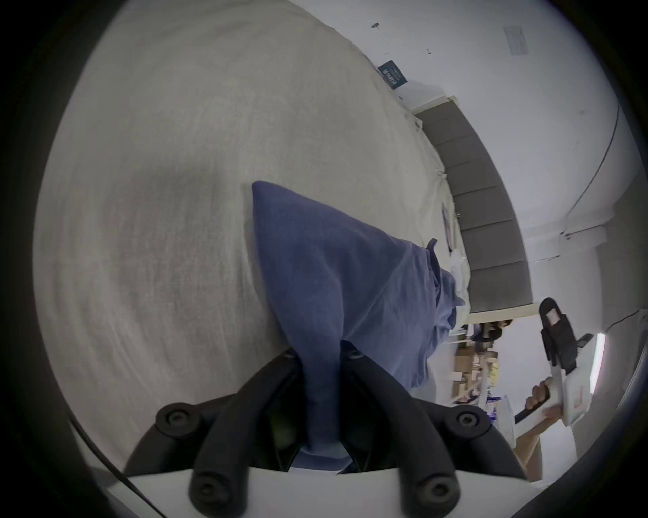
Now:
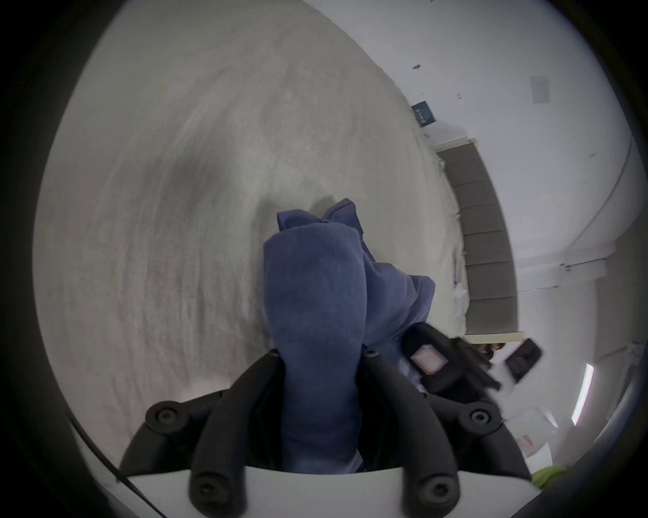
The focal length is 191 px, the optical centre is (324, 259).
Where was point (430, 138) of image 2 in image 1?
[404, 100]
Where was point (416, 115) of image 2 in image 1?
[384, 76]
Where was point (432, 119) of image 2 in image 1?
[403, 80]
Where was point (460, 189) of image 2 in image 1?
[444, 147]
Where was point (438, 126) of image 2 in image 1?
[412, 88]
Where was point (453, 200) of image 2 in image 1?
[436, 158]
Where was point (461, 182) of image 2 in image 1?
[444, 140]
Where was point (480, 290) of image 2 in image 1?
[482, 258]
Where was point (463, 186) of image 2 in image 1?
[446, 144]
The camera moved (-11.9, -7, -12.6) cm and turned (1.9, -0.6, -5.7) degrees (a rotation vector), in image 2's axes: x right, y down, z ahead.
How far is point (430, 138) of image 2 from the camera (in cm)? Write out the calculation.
Same point in image 1: (404, 100)
Lens distortion: too large to triangulate
Depth ≈ 99.6 cm
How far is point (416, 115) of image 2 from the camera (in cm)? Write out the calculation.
Same point in image 1: (384, 76)
Lens distortion: too large to triangulate
Depth ≈ 84.8 cm
